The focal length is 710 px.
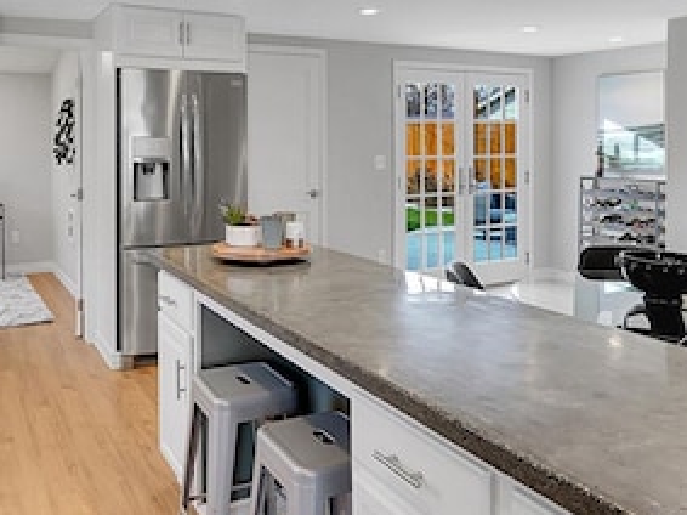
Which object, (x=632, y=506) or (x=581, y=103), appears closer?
(x=632, y=506)

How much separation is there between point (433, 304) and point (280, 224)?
87cm

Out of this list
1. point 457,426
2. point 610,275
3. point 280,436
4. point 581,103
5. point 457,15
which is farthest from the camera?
point 581,103

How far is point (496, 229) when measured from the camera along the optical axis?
7163mm

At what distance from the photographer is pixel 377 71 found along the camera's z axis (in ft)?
20.0

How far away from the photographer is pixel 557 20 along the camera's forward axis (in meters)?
4.97

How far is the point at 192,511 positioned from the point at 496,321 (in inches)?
62.3

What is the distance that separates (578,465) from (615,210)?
6.06m

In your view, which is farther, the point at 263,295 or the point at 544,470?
the point at 263,295

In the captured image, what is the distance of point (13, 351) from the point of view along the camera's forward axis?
4698 millimetres

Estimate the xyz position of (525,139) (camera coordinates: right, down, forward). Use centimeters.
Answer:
(179, -122, 718)

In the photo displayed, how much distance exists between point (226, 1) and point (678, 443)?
371 centimetres

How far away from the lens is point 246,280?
2.24 m

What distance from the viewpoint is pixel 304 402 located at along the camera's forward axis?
2539 mm

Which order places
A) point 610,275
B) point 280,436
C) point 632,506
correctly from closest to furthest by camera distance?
point 632,506
point 280,436
point 610,275

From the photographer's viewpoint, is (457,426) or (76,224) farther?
(76,224)

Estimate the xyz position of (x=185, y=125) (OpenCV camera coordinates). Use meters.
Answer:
(-1.03, -0.87, 4.42)

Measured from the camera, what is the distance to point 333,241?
19.8 ft

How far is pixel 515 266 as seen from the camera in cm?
733

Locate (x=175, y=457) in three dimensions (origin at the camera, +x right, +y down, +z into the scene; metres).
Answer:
(-0.68, 0.78, 2.92)

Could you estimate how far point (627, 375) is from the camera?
4.50 ft

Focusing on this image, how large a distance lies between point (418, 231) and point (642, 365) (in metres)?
5.21

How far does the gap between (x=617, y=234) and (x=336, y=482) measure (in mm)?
5600
